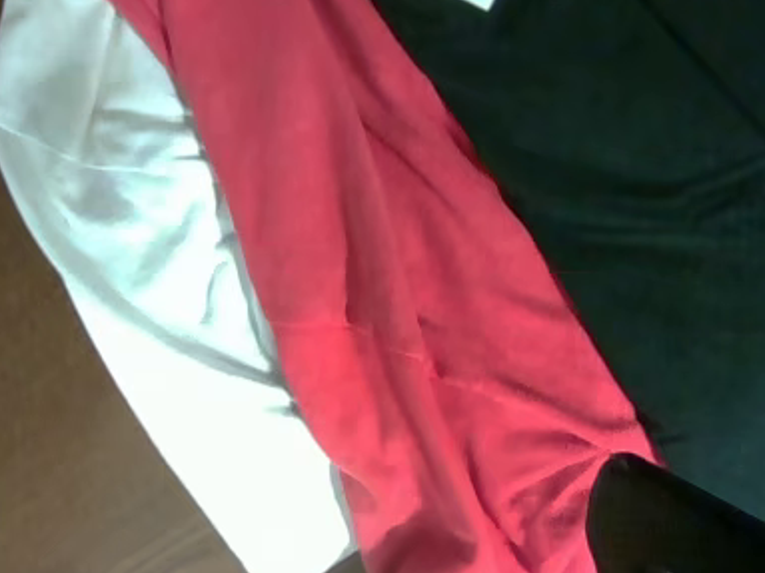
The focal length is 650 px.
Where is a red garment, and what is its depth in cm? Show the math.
Pixel: (464, 406)
Edge pixels: (251, 278), (476, 165)
Size in the image = √((476 - 251)² + (278 - 165)²) = 252 px
True size ≈ 8.5 cm
Distance = focal length · true size / size in the image = 650 · 8.5 / 252 = 21.9 cm
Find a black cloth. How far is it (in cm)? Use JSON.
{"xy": [686, 76], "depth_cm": 19.8}
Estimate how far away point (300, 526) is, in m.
0.25
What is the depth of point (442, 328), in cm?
22.5
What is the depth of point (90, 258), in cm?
23.9
